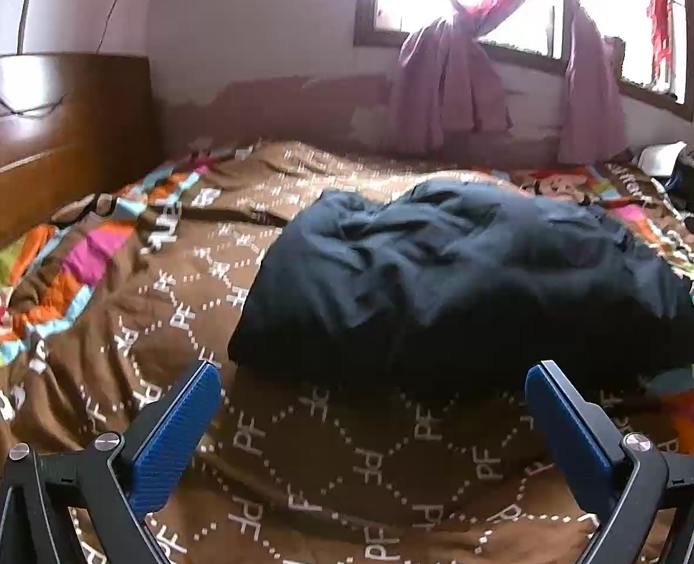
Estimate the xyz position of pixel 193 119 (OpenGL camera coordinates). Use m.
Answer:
(-0.660, 0.672, -1.326)

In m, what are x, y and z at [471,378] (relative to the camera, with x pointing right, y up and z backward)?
(0.106, -0.085, -0.292)

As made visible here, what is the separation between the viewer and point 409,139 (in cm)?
125.9

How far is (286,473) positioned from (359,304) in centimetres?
15.7

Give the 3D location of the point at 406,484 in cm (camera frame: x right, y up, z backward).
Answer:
(4.7, -17.1, -26.7)

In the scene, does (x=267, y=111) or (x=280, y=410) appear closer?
(x=280, y=410)

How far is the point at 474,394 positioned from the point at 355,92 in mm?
1260

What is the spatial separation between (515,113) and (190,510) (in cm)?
155.2

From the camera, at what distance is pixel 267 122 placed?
1.334 meters

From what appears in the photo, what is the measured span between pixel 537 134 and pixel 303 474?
1.509 m

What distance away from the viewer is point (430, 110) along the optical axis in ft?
3.886

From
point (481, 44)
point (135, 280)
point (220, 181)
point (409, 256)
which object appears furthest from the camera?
point (481, 44)

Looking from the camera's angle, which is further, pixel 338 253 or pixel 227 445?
pixel 338 253

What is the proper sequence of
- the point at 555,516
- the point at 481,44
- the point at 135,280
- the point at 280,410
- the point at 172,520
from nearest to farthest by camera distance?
the point at 555,516 → the point at 172,520 → the point at 280,410 → the point at 135,280 → the point at 481,44

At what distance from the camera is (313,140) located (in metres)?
1.365

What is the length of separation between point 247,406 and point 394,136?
1.204 m

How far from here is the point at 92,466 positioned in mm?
61

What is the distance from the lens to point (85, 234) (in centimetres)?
57.7

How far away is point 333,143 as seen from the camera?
4.480ft

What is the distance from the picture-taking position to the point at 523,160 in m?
1.316

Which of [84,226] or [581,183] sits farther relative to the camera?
[581,183]

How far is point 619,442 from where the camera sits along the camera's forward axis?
0.063 meters

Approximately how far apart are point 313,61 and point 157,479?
1450mm
